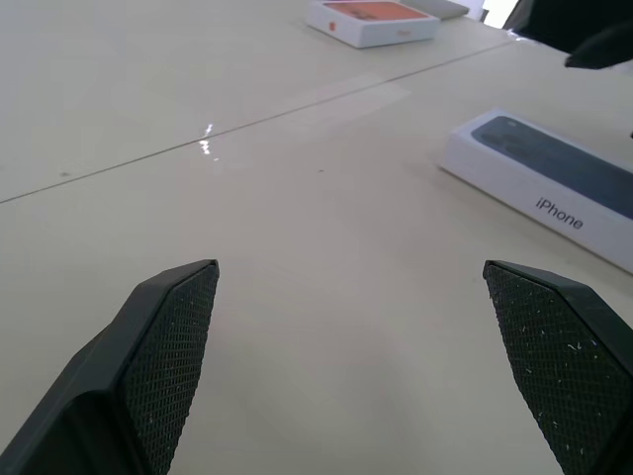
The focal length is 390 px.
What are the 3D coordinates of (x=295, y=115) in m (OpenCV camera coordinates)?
(-0.016, -0.099, 0.308)

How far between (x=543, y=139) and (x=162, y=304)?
312 millimetres

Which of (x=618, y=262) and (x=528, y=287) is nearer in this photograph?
(x=528, y=287)

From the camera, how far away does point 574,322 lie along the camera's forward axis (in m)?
0.07

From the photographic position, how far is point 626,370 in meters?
0.06

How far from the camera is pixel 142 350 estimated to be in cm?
6.2

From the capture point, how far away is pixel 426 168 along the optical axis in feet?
0.94

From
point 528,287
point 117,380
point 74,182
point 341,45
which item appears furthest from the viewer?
point 341,45

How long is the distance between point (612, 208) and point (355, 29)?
332 mm

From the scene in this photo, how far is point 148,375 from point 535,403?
75mm

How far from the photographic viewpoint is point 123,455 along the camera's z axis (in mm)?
59

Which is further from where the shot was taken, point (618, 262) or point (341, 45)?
point (341, 45)

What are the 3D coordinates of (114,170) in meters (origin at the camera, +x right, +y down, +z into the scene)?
(-0.113, -0.039, 0.217)

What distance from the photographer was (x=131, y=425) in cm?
5.8

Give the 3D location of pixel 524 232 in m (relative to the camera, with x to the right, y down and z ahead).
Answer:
(0.135, -0.005, 0.250)

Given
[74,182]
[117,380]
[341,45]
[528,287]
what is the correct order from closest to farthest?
[117,380] < [528,287] < [74,182] < [341,45]

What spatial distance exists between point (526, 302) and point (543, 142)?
0.25 m

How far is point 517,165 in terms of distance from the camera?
0.25 m

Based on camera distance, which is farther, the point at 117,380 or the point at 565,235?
the point at 565,235

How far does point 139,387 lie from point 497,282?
82 millimetres

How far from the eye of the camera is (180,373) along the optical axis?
0.249 ft

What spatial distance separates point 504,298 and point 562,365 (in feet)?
0.08

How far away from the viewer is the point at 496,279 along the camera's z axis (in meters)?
0.10
